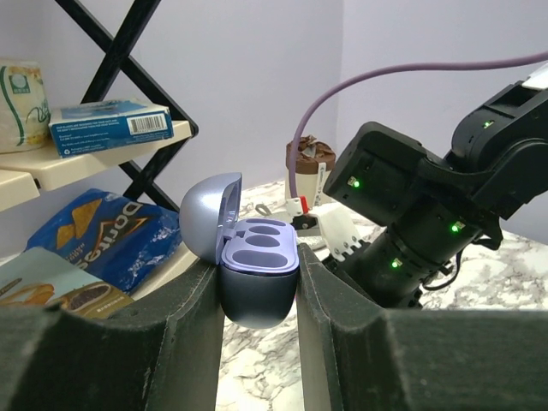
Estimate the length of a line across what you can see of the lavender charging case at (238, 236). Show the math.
Physical span ≈ 5.6 cm
Edges: (206, 179), (285, 317)
Apparent span = √((285 − 206)² + (317 − 179)²) = 159 px
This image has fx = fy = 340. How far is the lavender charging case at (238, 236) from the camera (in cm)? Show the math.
Depth = focal length × physical span / apparent span = 340 × 5.6 / 159 = 12.0 cm
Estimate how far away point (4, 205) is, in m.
0.268
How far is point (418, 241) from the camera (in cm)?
26.6
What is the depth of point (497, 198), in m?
0.225
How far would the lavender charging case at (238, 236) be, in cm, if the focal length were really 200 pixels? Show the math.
Depth = focal length × physical span / apparent span = 200 × 5.6 / 159 = 7.0 cm
